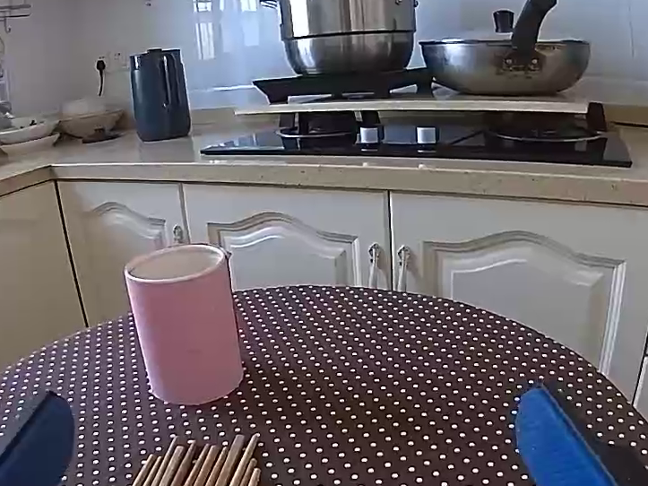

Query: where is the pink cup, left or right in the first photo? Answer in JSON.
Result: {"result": "left"}
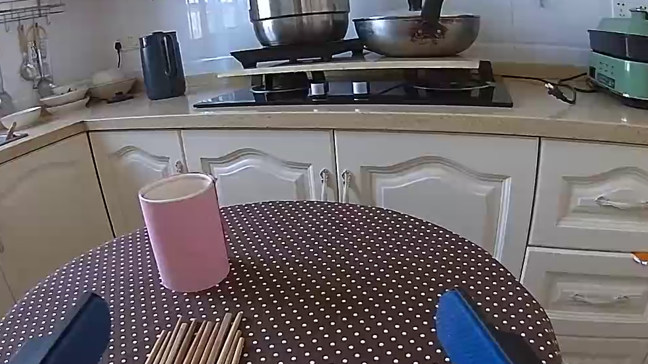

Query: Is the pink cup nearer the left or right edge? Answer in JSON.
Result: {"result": "left"}
